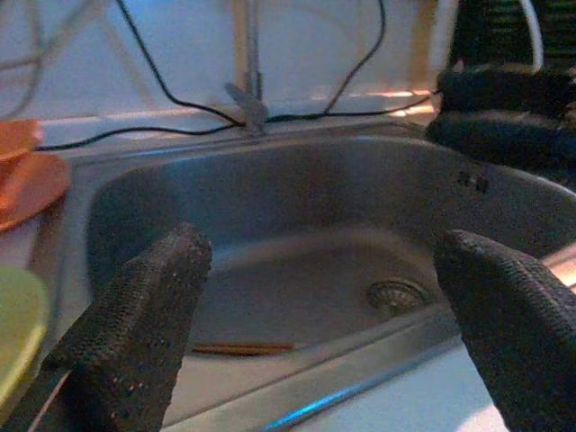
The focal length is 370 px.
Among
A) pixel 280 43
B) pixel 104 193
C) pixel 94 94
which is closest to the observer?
pixel 104 193

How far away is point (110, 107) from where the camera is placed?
0.484 metres

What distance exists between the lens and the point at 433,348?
17.7 centimetres

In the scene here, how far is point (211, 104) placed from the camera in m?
0.530

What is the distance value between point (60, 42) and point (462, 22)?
21.08 inches

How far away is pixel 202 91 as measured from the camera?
0.518m

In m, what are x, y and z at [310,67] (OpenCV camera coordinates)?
(0.029, -0.242, 0.586)

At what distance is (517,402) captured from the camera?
70mm

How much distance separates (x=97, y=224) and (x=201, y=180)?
0.525 ft

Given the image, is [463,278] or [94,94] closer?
[463,278]

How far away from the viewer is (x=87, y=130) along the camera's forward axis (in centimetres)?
47.7

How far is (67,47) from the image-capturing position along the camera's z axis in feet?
1.392

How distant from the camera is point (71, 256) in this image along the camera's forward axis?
0.262m

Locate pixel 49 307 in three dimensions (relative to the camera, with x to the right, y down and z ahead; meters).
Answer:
(-0.140, 0.052, 0.208)

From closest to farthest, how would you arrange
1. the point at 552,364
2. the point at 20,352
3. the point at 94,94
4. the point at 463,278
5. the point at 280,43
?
the point at 552,364 → the point at 463,278 → the point at 20,352 → the point at 94,94 → the point at 280,43

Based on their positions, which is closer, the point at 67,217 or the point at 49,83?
the point at 67,217

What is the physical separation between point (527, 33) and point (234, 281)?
1.630ft

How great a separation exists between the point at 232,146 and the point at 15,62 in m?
0.261

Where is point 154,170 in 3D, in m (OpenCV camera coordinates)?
(-0.168, -0.056, 0.442)

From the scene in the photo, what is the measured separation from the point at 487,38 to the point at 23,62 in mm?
590

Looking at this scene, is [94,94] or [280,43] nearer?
[94,94]

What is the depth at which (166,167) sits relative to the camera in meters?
0.450

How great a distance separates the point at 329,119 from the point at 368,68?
0.394 feet
